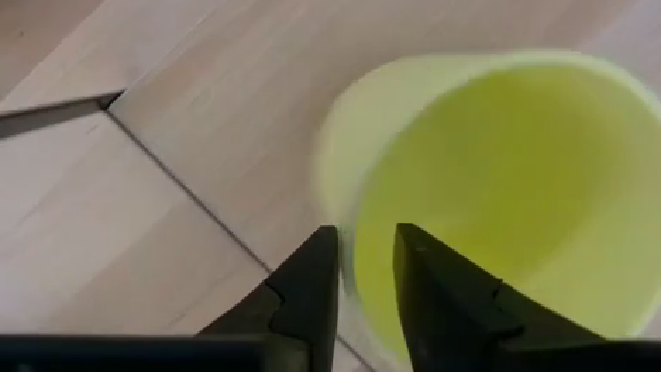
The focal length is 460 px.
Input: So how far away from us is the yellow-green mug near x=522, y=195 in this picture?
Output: 5.9in.
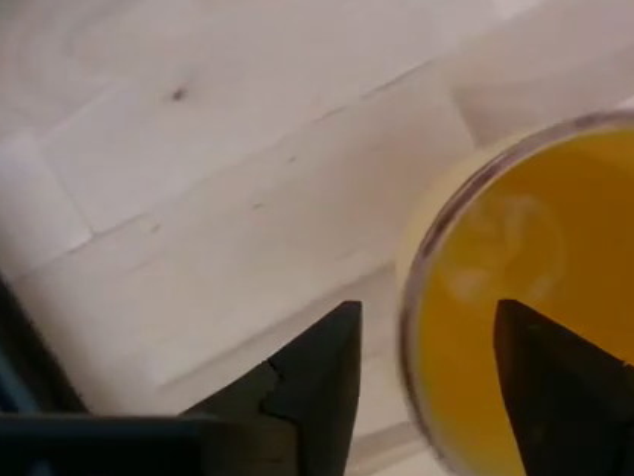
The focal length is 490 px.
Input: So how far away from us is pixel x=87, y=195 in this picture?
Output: 8.0in.
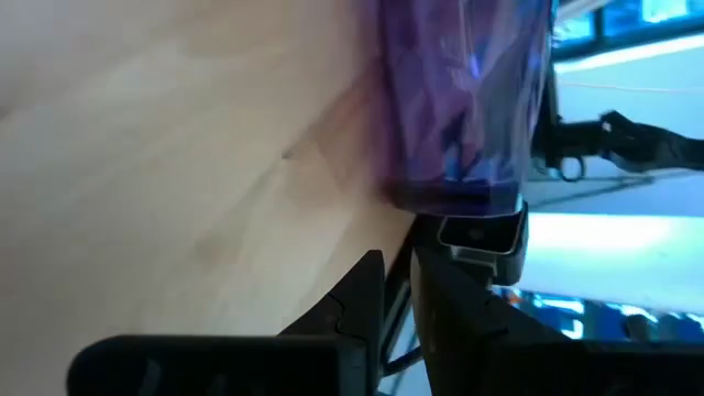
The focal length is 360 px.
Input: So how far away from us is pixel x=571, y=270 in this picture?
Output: 86.5in.
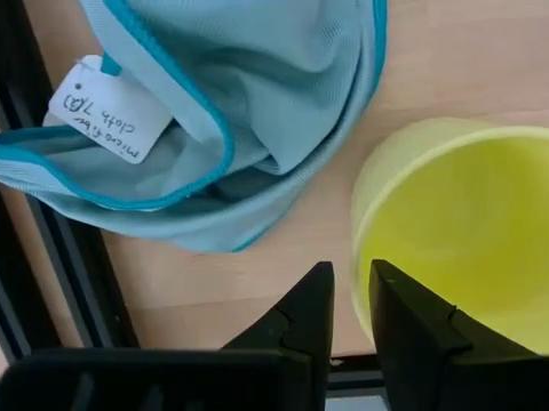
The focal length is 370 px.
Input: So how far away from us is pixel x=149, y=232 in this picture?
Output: 6.9in.
